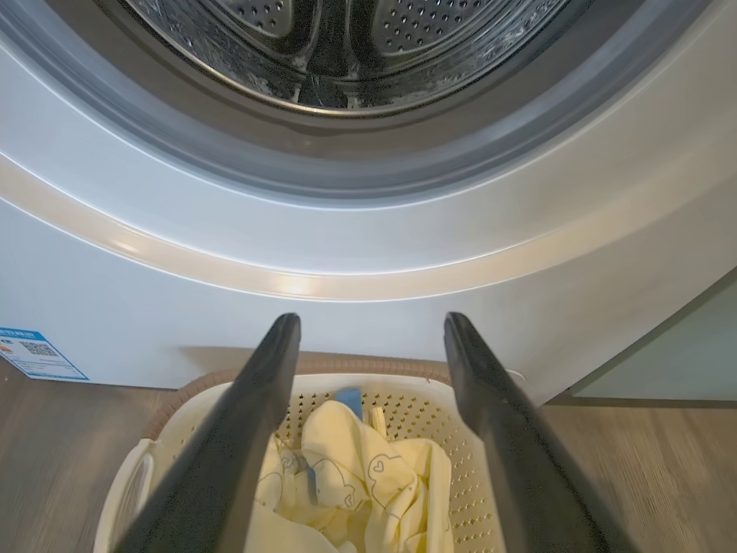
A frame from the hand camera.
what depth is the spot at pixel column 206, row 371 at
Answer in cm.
Approximately 38.4 cm.
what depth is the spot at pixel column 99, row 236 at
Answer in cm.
Approximately 23.3 cm.
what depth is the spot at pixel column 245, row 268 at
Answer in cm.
Approximately 26.9 cm.
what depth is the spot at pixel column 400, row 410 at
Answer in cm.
Approximately 36.7 cm.
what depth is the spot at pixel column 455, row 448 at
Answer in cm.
Approximately 35.0 cm.
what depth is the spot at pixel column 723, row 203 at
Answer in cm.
Approximately 19.8 cm.
